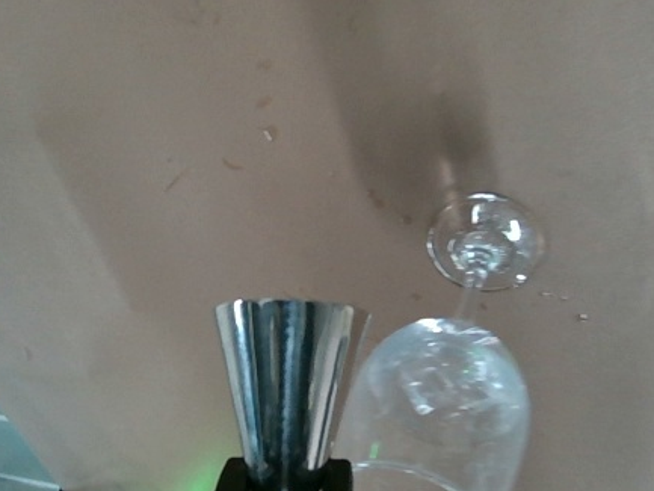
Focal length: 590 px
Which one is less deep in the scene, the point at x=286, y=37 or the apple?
I can't tell, because I don't see any apple.
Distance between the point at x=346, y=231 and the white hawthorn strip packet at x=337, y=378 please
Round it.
I can't tell, because I don't see any white hawthorn strip packet.
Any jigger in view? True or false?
True.
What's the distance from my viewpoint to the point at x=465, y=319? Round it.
40 cm.
